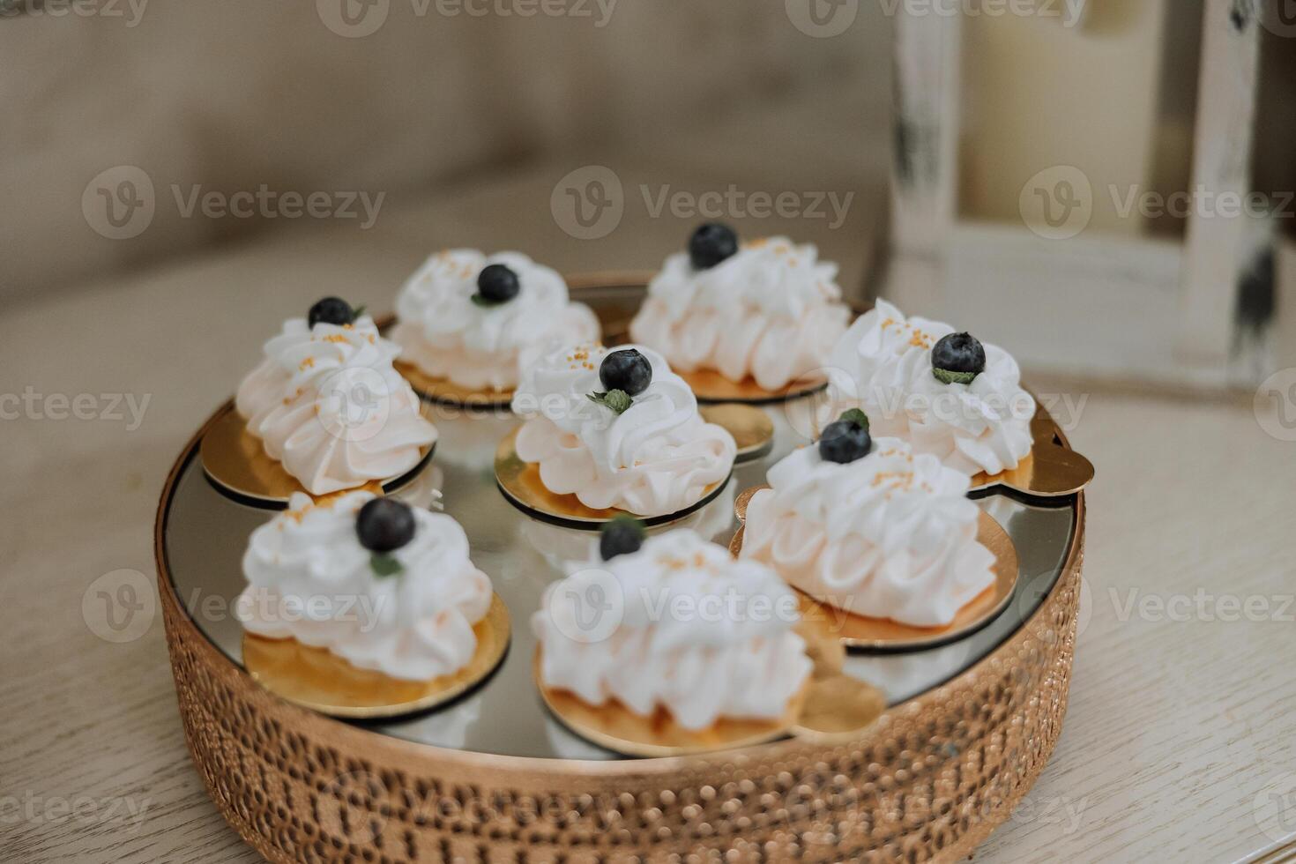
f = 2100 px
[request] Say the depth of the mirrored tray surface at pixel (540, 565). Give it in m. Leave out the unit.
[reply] 0.624
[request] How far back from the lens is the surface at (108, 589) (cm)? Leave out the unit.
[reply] 72.6
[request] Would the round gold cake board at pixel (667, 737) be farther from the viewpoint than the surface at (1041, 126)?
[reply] no
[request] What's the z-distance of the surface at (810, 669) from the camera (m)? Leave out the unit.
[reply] 0.550
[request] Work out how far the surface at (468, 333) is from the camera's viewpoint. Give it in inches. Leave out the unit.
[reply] 28.2
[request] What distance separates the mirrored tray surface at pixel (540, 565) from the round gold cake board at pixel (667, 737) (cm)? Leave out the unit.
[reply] 10.3
